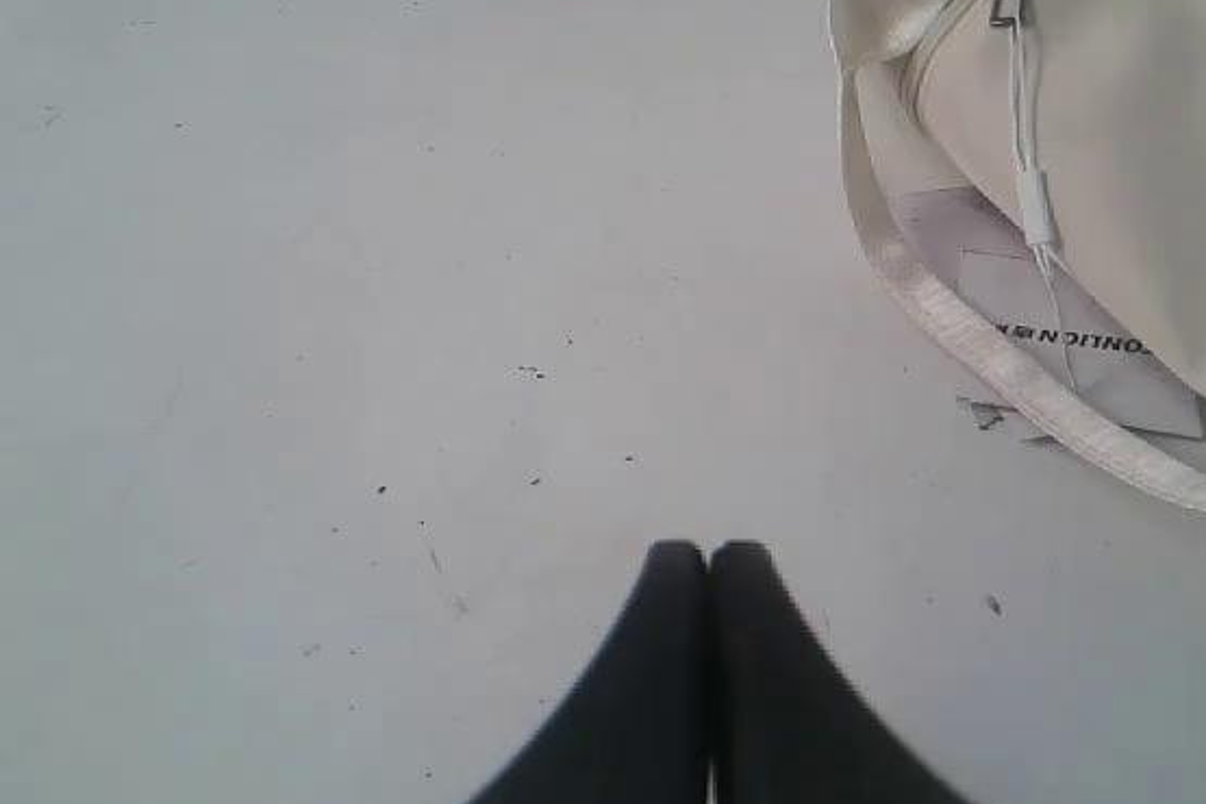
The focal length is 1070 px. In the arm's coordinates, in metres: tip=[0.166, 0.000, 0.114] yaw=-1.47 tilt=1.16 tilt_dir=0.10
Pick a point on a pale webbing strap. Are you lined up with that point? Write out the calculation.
Pale webbing strap: pixel (957, 329)
Spot straight below the gripper: below the picture
Gap right in the picture: about 0.075 m
Gap up in the picture: about 0.158 m
Picture right, in the arm's axes = (cos(yaw), sin(yaw)) = (cos(-1.47), sin(-1.47)) = (0.101, -0.995)
Picture up, in the arm's axes = (-sin(yaw), cos(yaw)) = (0.995, 0.101)
Move = gap right * picture right + gap up * picture up = 0.075 * (0.101, -0.995) + 0.158 * (0.995, 0.101) = (0.165, -0.059) m
New position = tip + move = (0.166, 0.000) + (0.165, -0.059) = (0.331, -0.059) m
Length of the move = sqrt(0.165^2 + (-0.059)^2) = 0.175 m
Lined up (within 0.02 m)? 0.175 >= 0.02, so no
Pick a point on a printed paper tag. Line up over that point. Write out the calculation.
Printed paper tag: pixel (1063, 329)
Spot straight below the gripper: below the picture
Gap right in the picture: about 0.107 m
Gap up in the picture: about 0.161 m
Picture right, in the arm's axes = (cos(yaw), sin(yaw)) = (cos(-1.47), sin(-1.47)) = (0.101, -0.995)
Picture up, in the arm's axes = (-sin(yaw), cos(yaw)) = (0.995, 0.101)
Move = gap right * picture right + gap up * picture up = 0.107 * (0.101, -0.995) + 0.161 * (0.995, 0.101) = (0.171, -0.090) m
New position = tip + move = (0.166, 0.000) + (0.171, -0.090) = (0.337, -0.090) m
Length of the move = sqrt(0.171^2 + (-0.090)^2) = 0.193 m
Lined up to begin with (within 0.02 m)? 0.193 >= 0.02, so no
